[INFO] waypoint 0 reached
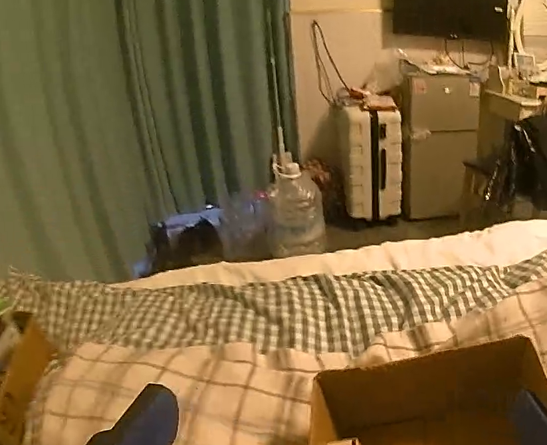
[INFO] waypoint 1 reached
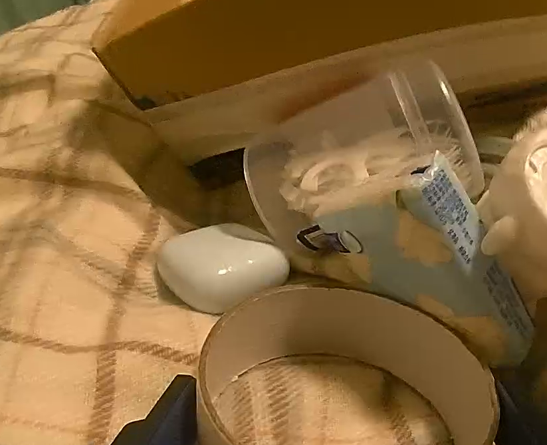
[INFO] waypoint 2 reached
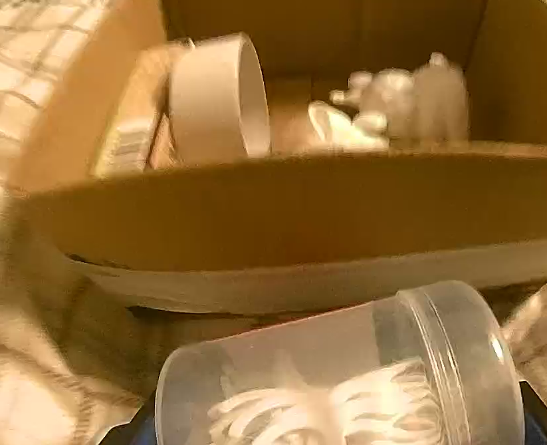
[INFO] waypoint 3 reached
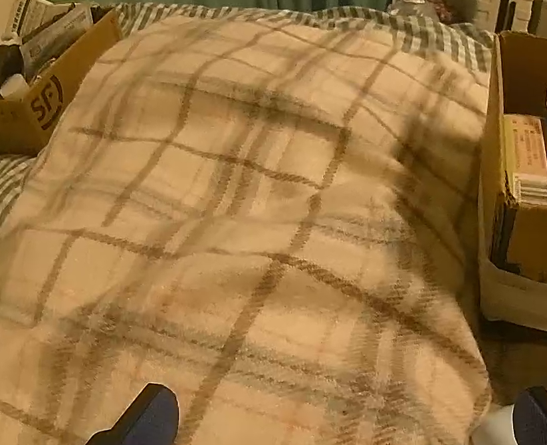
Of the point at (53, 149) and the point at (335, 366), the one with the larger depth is the point at (53, 149).
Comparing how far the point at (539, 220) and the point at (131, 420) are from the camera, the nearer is the point at (131, 420).
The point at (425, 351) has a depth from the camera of 15 cm.
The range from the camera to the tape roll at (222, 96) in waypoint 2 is 16 cm.
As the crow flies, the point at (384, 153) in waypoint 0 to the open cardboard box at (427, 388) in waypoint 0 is 173 cm.
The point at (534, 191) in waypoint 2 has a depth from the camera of 10 cm.
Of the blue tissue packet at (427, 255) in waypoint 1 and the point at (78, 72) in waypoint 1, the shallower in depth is the blue tissue packet at (427, 255) in waypoint 1.
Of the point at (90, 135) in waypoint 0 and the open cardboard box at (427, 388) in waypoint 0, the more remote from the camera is the point at (90, 135) in waypoint 0.
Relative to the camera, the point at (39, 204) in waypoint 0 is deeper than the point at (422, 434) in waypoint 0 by 79 cm.
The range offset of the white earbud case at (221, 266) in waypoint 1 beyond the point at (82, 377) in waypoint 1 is 5 cm.
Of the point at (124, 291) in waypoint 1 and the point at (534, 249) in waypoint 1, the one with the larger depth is the point at (124, 291) in waypoint 1.
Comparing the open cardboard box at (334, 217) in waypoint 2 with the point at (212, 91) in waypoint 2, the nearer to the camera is the open cardboard box at (334, 217) in waypoint 2.
